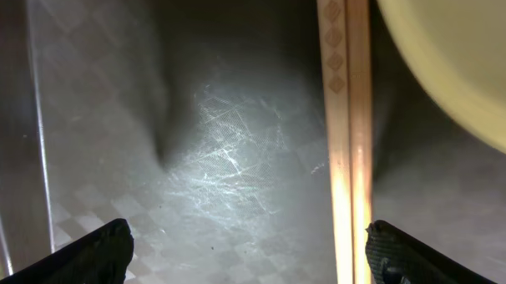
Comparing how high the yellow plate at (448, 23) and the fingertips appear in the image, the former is higher.
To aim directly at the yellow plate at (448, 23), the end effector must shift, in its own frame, up.
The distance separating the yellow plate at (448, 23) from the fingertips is 9.2cm.
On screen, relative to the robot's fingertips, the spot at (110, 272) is lower.
